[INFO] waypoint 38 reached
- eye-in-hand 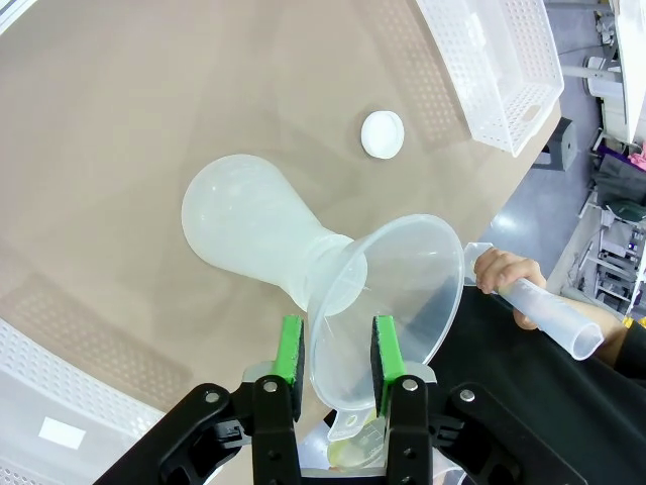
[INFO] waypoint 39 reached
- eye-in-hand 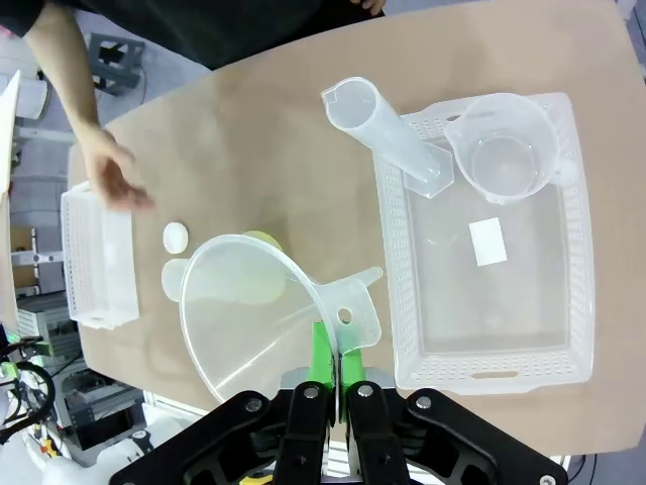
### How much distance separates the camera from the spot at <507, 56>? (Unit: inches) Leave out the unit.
14.5

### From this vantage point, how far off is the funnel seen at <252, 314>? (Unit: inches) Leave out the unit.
7.8

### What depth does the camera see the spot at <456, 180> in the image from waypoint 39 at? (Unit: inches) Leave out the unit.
16.1

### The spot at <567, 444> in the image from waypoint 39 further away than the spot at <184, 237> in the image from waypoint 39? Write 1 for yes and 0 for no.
0

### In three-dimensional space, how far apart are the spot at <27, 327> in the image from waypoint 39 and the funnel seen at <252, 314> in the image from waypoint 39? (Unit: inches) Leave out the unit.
75.2

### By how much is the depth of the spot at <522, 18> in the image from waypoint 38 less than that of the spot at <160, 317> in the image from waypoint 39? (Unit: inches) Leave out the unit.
8.4

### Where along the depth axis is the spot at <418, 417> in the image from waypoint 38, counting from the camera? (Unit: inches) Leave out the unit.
3.6

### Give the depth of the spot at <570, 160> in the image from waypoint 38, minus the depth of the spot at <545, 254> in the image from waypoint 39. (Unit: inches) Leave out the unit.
60.0

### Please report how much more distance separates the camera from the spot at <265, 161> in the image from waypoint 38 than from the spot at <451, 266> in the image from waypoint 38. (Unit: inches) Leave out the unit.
6.2

